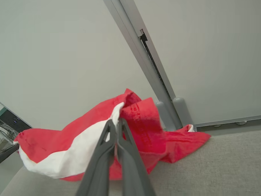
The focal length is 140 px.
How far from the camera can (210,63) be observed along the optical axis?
43.6 centimetres

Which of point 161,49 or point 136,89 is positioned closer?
point 161,49

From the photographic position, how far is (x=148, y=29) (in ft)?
1.382

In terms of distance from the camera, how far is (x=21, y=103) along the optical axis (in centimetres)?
78.0

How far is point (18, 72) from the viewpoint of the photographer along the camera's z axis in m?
0.640

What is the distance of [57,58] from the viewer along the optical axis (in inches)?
21.79

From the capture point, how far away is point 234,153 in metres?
0.197

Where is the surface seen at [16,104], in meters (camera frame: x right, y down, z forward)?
(-0.713, 0.036, 0.793)

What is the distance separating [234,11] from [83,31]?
410 millimetres

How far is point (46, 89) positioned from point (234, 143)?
0.753 m

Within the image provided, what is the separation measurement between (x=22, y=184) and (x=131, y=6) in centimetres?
63.2

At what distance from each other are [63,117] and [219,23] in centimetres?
80.0

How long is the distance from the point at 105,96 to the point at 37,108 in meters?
0.491

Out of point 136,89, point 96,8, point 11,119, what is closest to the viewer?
point 96,8

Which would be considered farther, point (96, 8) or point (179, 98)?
point (179, 98)

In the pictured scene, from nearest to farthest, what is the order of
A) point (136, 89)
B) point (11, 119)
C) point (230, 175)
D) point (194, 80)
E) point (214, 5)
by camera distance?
point (230, 175) → point (214, 5) → point (194, 80) → point (136, 89) → point (11, 119)

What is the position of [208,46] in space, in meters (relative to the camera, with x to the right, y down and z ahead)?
(0.206, -0.138, 0.410)

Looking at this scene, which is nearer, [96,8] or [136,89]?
[96,8]

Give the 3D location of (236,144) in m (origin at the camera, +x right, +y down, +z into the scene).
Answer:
(0.149, 0.066, 0.207)

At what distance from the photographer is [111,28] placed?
442 mm

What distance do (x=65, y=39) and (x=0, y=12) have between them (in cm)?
27.1

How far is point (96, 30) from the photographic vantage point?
45.6 centimetres

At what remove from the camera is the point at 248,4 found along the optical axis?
1.111 ft
